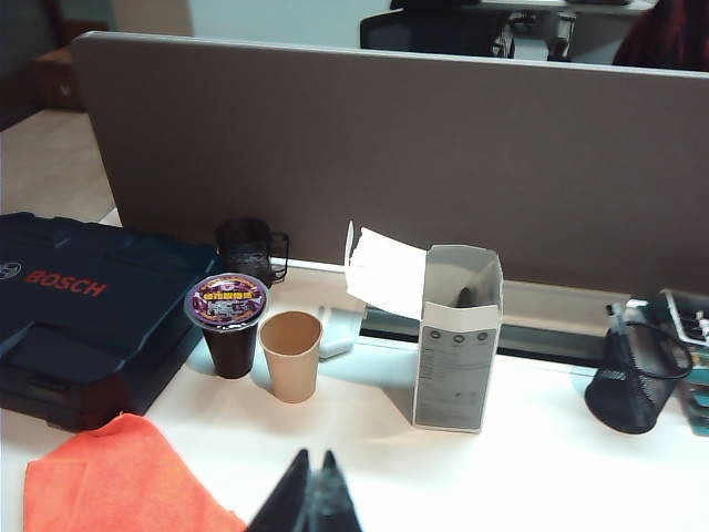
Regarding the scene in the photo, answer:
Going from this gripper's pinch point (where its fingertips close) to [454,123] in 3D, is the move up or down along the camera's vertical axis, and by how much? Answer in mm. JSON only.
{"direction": "up", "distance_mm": 224}

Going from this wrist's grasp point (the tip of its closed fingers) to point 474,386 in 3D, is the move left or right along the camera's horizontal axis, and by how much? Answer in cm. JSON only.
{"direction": "right", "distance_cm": 12.7}

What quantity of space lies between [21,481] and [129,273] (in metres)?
0.263

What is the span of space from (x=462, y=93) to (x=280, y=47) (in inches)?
9.35

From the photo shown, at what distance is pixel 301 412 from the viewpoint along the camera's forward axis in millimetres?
602

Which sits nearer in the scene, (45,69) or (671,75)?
(671,75)

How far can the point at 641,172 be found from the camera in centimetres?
64.7

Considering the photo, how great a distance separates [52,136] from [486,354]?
288.1 cm

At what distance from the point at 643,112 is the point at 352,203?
1.275ft

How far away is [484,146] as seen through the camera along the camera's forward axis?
66.3 centimetres

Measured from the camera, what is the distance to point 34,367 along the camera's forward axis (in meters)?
0.535

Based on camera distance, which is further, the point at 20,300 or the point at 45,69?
the point at 45,69

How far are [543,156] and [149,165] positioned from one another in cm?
56.7

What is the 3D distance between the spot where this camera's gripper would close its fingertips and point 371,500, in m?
0.465

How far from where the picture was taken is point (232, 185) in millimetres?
759

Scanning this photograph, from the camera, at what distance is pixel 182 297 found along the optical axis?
63.1 cm

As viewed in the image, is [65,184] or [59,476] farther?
[65,184]

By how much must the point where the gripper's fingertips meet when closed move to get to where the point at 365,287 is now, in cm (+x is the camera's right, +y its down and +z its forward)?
(1.0, -1.7, 42.2)

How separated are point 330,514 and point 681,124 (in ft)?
2.267

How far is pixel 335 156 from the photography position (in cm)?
70.7

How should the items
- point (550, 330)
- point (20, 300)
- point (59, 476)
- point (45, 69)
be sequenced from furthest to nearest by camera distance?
1. point (45, 69)
2. point (550, 330)
3. point (20, 300)
4. point (59, 476)

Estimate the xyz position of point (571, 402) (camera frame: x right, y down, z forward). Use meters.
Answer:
(0.254, 0.166, 0.619)

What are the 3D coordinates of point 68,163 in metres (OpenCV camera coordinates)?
(-1.400, -0.492, 2.394)

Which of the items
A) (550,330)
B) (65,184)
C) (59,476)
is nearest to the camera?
(59,476)

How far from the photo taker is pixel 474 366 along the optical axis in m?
0.519

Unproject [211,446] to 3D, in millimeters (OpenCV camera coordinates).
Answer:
(-171, 199, 563)

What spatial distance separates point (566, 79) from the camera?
603 millimetres
